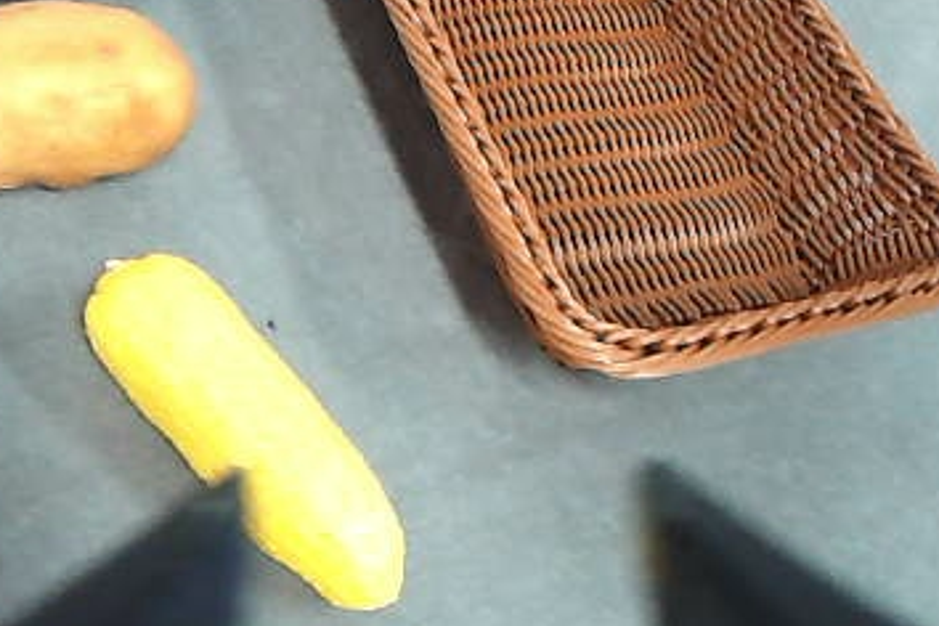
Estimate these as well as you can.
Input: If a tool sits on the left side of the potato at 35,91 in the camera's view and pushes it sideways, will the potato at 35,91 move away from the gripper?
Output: No
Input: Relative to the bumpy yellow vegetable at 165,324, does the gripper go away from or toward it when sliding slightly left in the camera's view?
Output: Toward
